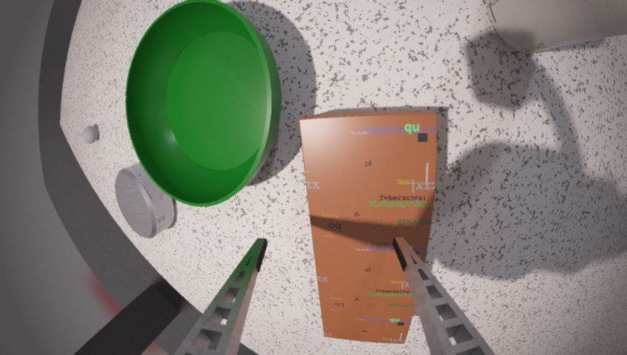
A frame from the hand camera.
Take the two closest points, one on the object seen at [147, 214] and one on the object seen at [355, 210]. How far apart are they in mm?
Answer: ~168 millimetres.
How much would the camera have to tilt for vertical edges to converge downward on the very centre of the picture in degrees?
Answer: ~25°.
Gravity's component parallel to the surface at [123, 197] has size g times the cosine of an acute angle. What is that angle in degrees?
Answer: ~90°.
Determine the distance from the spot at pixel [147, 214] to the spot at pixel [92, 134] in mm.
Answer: ~184 millimetres.
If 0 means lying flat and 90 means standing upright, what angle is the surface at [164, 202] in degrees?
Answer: ~90°.
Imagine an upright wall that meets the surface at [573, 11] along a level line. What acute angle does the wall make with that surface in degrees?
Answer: ~0°.
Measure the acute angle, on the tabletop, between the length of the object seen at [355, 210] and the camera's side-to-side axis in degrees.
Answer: ~84°.
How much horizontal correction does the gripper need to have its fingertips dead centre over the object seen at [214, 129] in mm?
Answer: ~130 millimetres.
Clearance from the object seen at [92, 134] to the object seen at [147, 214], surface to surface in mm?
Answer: ~109 millimetres.
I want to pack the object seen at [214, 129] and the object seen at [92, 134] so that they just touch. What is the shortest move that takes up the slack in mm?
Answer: ~176 millimetres.
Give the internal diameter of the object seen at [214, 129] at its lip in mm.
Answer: ~142 millimetres.
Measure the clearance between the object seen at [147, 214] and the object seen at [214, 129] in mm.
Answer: ~38 millimetres.
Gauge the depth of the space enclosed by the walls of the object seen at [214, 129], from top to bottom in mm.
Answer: ~37 millimetres.
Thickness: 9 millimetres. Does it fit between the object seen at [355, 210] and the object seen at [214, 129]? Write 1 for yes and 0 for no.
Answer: 1
